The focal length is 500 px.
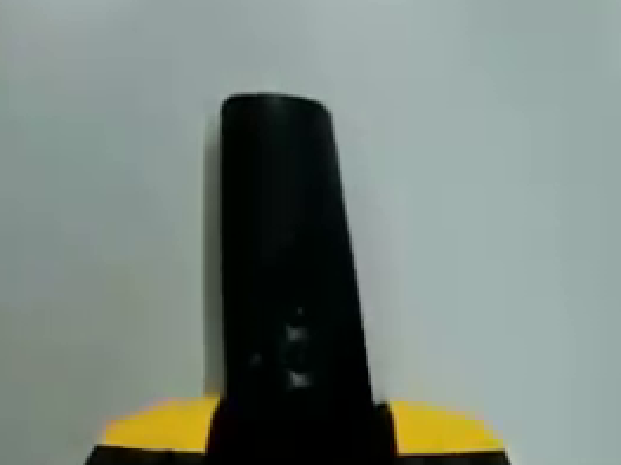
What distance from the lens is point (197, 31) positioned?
19.0cm

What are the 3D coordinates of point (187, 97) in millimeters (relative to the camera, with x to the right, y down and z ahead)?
(-45, -49, 174)

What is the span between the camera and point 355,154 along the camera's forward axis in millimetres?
168

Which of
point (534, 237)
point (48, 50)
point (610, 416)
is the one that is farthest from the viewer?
point (48, 50)

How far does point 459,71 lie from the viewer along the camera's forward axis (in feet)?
0.61

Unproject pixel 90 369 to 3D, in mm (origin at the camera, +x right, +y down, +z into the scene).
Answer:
(-63, 42, 132)

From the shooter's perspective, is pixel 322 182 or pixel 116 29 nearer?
pixel 322 182

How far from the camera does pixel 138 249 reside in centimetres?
14.9

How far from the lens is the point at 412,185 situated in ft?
0.54

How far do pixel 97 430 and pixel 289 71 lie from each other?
141 mm

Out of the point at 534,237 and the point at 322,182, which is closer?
the point at 322,182

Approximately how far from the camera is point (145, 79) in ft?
0.58

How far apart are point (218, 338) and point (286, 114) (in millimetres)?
68

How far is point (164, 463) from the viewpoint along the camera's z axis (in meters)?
0.08

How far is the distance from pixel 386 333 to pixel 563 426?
0.06 metres

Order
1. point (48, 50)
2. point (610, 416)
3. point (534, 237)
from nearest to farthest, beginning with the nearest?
point (610, 416) → point (534, 237) → point (48, 50)

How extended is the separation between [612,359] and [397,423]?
9.1 cm

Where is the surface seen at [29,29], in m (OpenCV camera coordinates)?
(-0.129, -0.089, 0.188)

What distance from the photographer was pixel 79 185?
0.515 ft

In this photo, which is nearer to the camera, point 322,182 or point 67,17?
point 322,182

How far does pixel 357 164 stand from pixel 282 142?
37 millimetres

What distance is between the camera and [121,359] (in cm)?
13.5
